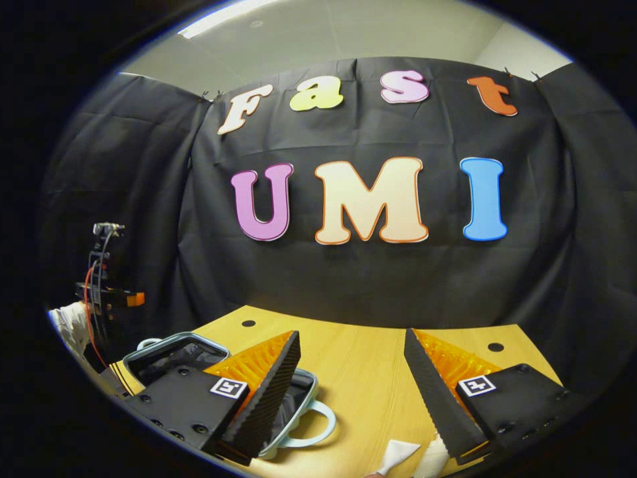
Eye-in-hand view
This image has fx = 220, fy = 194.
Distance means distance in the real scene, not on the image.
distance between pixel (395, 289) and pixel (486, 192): 19.9 inches
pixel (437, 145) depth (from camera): 23.5 inches
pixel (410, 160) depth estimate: 25.0 inches
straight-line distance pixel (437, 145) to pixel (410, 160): 5.1 inches
